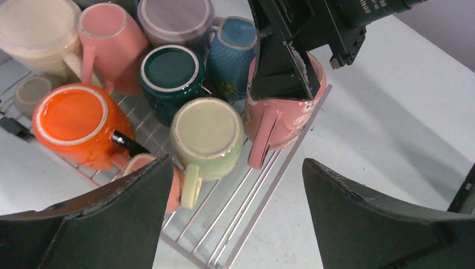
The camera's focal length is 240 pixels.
Distance the end effector must still advance to come level with the blue cup at (231, 55)? (Unit: mm) Number only. 182
How far past the fingertips, in the pointing direction, is the green cup at (206, 130)? (Unit: mm) Number only. 90
How far off is the pink cup at (114, 42) from whoever took this picture? (Unit: mm) Number only. 286
